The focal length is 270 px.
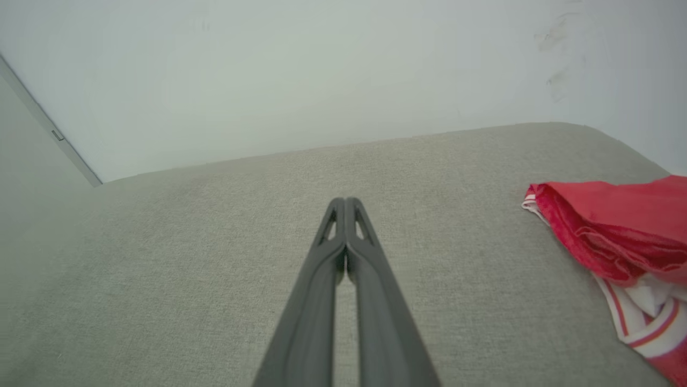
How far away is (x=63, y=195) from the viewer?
83.2 centimetres

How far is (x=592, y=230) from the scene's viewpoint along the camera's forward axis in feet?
0.653

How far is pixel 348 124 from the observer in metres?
0.682

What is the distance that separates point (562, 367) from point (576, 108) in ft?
2.146

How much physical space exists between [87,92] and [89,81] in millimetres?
37

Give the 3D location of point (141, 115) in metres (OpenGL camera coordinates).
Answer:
(-0.582, 0.215, -0.748)

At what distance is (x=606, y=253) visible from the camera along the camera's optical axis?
188 mm

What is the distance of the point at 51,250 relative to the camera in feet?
1.304

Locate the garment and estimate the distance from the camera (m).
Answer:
(616, 237), 0.182 m

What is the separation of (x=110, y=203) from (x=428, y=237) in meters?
0.588

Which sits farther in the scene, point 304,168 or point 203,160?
point 203,160

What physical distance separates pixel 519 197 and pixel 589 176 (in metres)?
0.101

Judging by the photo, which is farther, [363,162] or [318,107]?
[318,107]

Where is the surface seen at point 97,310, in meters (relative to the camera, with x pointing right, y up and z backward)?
(-0.266, -0.132, -0.273)

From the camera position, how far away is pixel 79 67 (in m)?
0.684

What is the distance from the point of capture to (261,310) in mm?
239

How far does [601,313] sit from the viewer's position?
0.186m

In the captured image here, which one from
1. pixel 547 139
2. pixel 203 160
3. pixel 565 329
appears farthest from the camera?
pixel 203 160
